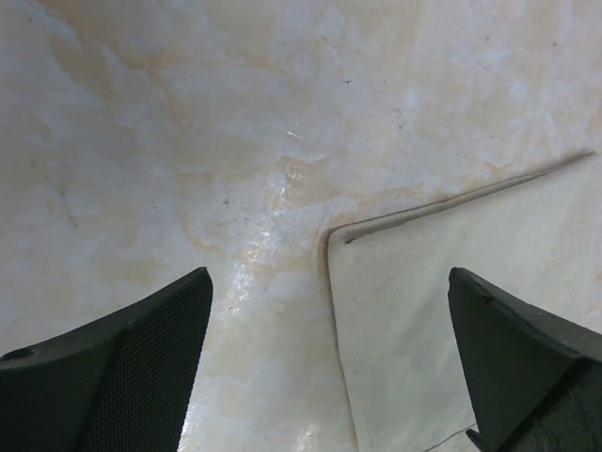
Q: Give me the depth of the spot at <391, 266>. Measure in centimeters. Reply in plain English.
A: In this image, the depth of the spot at <391, 266> is roughly 26.8cm.
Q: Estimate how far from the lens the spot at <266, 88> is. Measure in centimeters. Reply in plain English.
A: The distance from the camera to the spot at <266, 88> is 19.9cm.
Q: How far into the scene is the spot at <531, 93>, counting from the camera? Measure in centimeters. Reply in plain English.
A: From the lens, the spot at <531, 93> is about 27.0cm away.
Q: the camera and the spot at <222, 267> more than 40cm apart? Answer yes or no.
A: No
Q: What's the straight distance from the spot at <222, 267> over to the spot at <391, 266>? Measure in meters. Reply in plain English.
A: The vector from the spot at <222, 267> to the spot at <391, 266> has a length of 0.113m.
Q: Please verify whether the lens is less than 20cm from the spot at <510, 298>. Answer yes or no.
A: Yes
